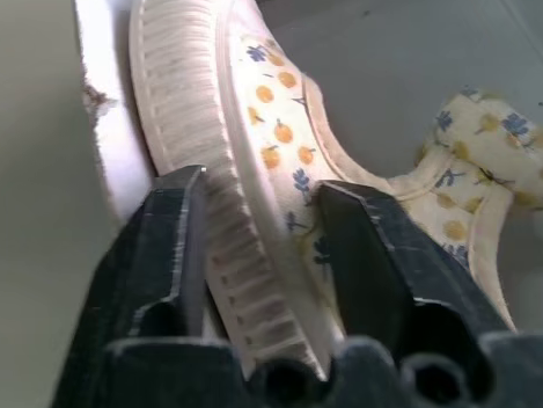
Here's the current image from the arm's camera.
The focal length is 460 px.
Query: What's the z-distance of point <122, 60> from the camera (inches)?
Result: Around 4.3 in.
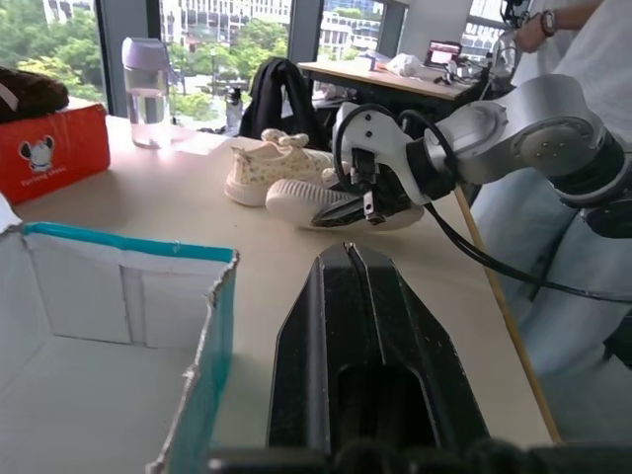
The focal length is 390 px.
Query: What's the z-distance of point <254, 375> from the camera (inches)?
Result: Around 10.1 in.
